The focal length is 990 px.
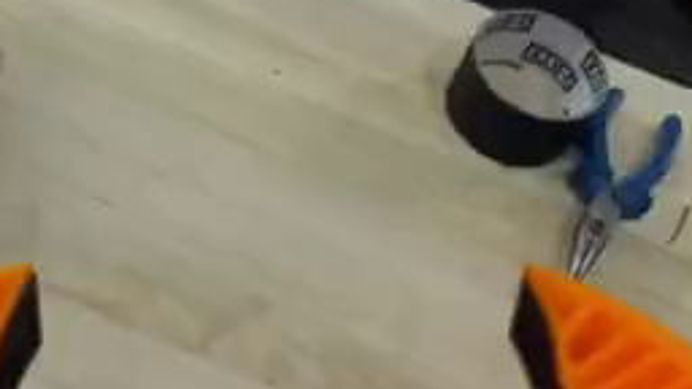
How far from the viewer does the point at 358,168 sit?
58.1 centimetres

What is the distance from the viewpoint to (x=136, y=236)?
51.9cm

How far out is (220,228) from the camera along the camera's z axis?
53.5cm

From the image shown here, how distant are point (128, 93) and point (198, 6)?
0.083 meters

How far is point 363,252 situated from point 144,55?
0.580 ft

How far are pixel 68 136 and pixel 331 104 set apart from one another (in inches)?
6.24

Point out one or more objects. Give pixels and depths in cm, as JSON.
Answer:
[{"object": "black tape roll", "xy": [531, 74], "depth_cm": 59.5}]

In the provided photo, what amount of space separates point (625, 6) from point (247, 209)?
5.098 ft

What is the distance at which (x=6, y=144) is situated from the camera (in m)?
0.528

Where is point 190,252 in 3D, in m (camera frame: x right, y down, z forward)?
(-0.083, 0.031, 0.523)

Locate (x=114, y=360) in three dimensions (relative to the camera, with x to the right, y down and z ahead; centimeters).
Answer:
(-11.5, 8.3, 47.9)

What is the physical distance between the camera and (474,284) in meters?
0.559

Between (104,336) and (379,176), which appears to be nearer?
(104,336)

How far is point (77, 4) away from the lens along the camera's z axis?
1.946ft

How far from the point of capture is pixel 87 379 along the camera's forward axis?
471mm

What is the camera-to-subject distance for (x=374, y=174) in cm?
58.1

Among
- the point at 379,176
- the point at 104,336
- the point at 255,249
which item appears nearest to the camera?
the point at 104,336
